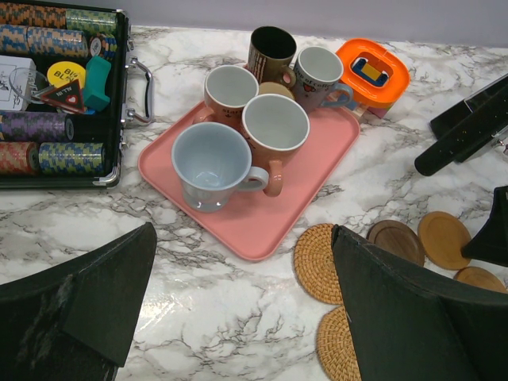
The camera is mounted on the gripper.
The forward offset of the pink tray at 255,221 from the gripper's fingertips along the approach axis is 158 millimeters.
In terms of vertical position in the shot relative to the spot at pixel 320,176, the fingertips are further down.
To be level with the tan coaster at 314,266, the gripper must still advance 107 millimeters.
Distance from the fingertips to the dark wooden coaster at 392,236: 361 millimeters.
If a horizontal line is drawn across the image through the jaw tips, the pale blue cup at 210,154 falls above it.
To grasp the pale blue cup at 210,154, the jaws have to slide left.
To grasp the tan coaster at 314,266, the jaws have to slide right.
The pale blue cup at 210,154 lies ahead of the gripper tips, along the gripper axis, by 202 millimeters.
